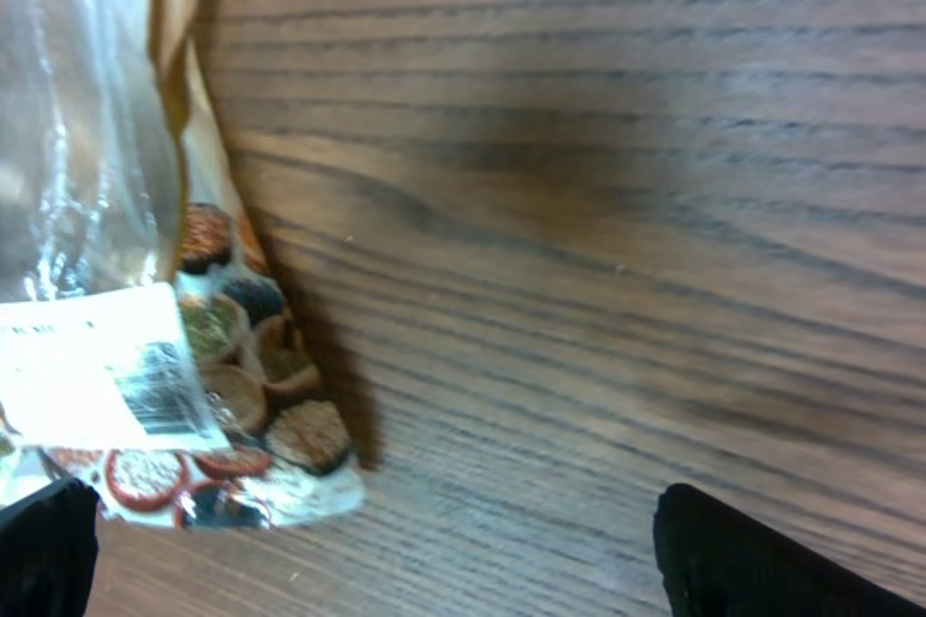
the printed label near (88, 359) L-R distance from jaws - left: 71 mm
TCP to the printed label near (88, 359) along tool axis - 41 mm
the printed label near (88, 359) vert. offset from the gripper's centerline, wrist cam - up: 6 mm
